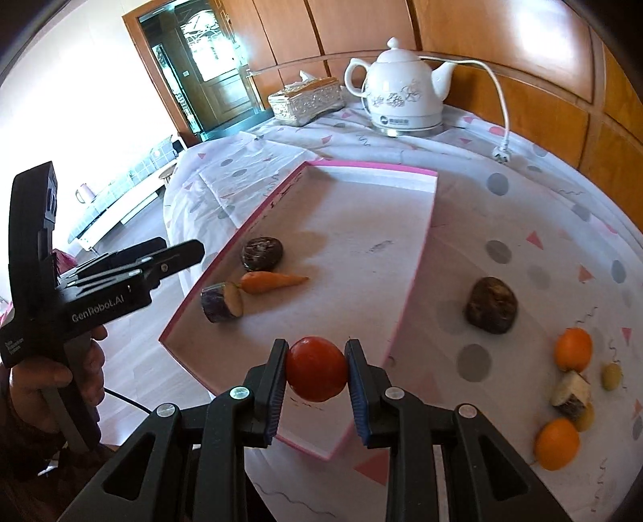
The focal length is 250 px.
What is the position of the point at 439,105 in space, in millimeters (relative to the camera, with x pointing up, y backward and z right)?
(316, -321, 223)

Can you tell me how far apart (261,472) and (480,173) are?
39.7cm

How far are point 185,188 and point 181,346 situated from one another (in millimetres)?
409

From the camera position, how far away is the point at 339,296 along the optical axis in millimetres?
210

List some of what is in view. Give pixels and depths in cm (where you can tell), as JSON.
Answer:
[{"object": "cut purple chunk", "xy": [222, 301], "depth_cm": 19.8}, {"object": "patterned tablecloth", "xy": [522, 224], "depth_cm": 20.5}, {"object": "white kettle", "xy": [404, 90], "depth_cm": 30.2}, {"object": "tissue box", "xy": [305, 100], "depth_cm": 48.8}, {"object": "dark round fruit", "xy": [262, 252], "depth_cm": 23.3}, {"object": "pink-rimmed tray", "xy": [418, 257]}]

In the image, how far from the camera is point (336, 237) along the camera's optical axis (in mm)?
253

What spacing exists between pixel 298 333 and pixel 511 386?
7.06 inches

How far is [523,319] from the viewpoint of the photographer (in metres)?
0.154

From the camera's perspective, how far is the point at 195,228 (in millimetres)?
348

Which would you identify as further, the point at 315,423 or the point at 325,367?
the point at 315,423

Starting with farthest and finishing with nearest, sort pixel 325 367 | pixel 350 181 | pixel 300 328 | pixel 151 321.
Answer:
pixel 151 321 → pixel 350 181 → pixel 300 328 → pixel 325 367

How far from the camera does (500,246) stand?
0.198 metres

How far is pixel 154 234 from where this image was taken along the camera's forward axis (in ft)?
4.935

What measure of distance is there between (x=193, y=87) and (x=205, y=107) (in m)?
0.451

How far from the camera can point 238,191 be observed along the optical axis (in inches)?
15.06

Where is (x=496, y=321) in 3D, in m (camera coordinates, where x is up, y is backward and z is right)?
(-0.031, -0.147, 0.135)

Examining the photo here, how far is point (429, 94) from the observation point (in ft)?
0.979

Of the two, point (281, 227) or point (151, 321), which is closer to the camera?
point (281, 227)
